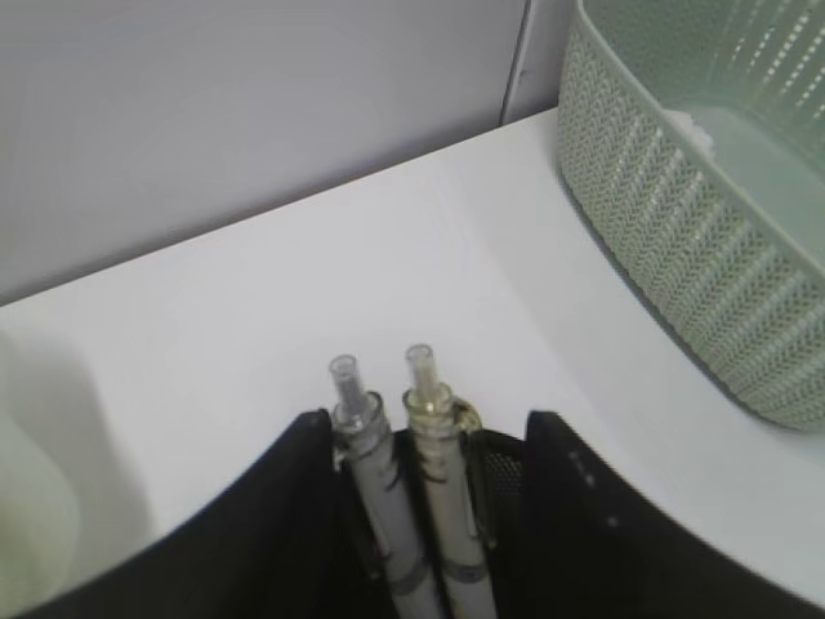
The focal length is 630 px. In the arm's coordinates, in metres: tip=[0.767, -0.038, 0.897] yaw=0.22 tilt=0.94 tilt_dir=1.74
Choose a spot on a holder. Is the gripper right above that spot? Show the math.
Holder: pixel (683, 226)
Going straight down, the gripper lands at: (398, 562)
Error right in the image: about 0.097 m
Error up in the image: about 0.105 m
Image right, in the arm's axes = (cos(yaw), sin(yaw)) = (cos(0.22), sin(0.22)) = (0.976, 0.218)
Image up, in the arm's axes = (-sin(yaw), cos(yaw)) = (-0.218, 0.976)
Move = error right * image right + error up * image up = 0.097 * (0.976, 0.218) + 0.105 * (-0.218, 0.976) = (0.072, 0.124) m
New position = tip + move = (0.767, -0.038) + (0.072, 0.124) = (0.839, 0.086) m
Distance to move = sqrt(0.072^2 + 0.124^2) = 0.143 m
Lined up (within 0.02 m)? 0.143 >= 0.02, so no
